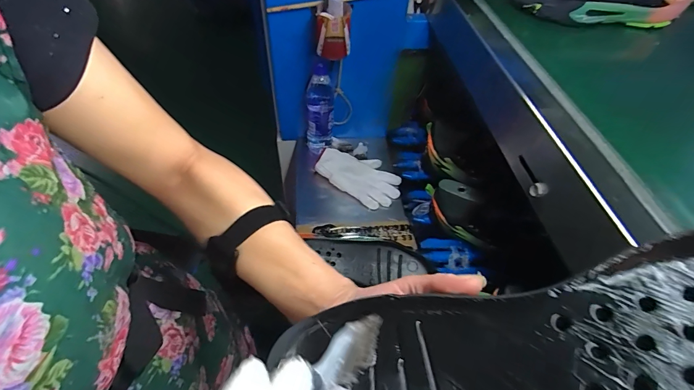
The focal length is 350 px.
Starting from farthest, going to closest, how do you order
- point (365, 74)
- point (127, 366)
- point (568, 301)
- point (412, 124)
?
point (412, 124)
point (365, 74)
point (127, 366)
point (568, 301)

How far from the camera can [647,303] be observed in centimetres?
17.7

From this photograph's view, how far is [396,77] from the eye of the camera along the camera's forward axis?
2.812ft

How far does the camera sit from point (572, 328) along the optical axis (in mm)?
186

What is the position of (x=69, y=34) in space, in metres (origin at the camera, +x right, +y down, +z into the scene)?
(-0.167, -0.097, 0.212)

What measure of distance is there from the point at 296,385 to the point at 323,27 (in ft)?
2.03

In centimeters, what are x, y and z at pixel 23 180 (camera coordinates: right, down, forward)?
(-15.7, -0.7, 17.2)

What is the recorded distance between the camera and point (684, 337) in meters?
0.16

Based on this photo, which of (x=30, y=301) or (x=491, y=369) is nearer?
(x=30, y=301)

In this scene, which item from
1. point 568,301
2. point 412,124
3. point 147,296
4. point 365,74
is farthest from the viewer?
point 412,124

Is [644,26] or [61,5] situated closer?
[61,5]

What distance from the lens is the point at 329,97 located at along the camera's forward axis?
0.82 metres

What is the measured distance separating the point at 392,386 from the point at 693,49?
2.505ft

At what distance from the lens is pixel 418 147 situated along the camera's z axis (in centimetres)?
96.9

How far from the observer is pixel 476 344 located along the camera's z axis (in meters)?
0.21

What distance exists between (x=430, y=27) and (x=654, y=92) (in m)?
0.43

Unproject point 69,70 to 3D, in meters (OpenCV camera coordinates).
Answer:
(-0.171, -0.077, 0.217)

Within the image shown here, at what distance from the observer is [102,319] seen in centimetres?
21.4

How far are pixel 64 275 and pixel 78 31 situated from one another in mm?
148

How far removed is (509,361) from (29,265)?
0.802ft

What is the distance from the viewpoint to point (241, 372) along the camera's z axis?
0.18 meters

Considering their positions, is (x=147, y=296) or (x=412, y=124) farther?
(x=412, y=124)

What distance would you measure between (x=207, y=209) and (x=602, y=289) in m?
0.30
